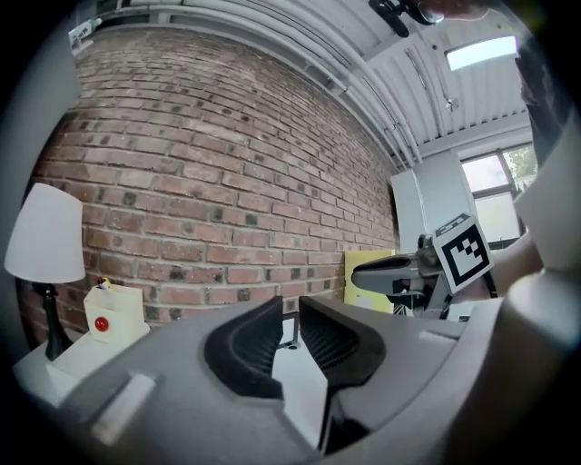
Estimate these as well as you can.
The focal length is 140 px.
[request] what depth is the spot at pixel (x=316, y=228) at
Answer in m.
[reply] 0.582
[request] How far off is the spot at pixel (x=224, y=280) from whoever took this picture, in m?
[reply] 0.357
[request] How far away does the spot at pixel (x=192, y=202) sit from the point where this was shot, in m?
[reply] 0.331
